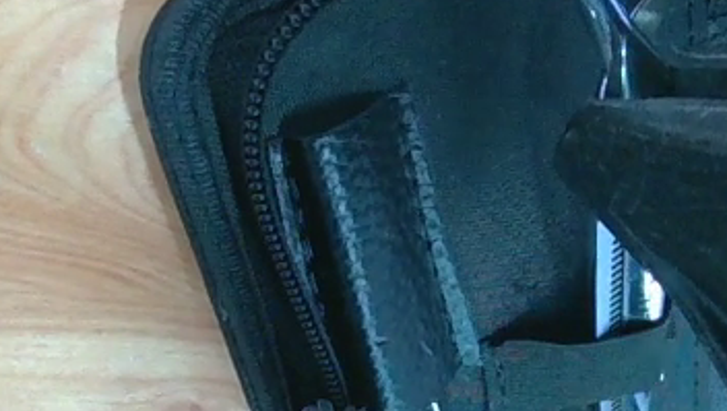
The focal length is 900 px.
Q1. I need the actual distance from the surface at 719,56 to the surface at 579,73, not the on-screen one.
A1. 2.9 cm

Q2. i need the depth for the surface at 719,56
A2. 12.3 cm

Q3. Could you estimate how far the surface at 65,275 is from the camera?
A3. 13.1 cm

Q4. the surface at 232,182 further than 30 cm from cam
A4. no

